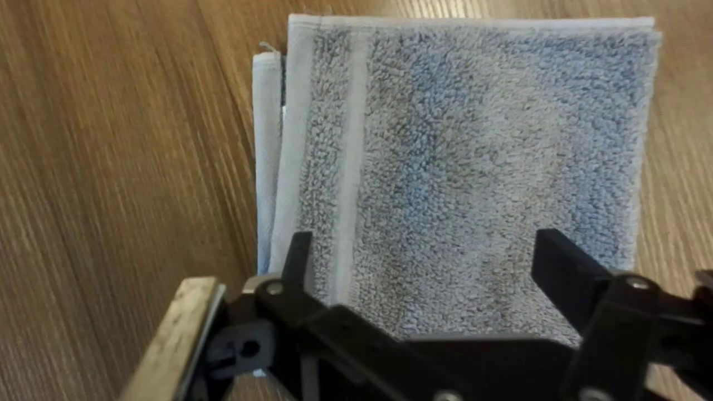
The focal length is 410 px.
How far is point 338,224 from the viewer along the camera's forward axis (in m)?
0.191

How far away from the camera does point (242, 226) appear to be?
0.197m

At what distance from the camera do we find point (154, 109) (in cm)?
19.6

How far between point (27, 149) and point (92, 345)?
98mm

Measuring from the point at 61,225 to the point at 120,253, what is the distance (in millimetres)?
31

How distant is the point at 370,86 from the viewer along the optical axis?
0.626 ft

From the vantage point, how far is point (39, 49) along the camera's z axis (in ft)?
0.638

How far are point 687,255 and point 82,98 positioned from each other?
297 mm

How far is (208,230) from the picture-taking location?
0.197 meters

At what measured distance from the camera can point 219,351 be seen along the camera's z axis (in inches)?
4.21

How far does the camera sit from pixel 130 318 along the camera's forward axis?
0.197 m

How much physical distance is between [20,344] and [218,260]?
0.330 ft

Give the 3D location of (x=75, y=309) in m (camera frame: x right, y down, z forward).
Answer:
(-0.135, 0.051, 0.195)

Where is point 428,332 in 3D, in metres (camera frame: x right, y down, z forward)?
(0.033, 0.061, 0.192)

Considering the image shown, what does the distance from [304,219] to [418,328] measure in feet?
0.244

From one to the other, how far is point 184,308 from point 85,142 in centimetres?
13.8

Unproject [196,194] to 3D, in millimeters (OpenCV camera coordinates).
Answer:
(-78, -4, 197)

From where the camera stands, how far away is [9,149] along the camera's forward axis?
19.5cm
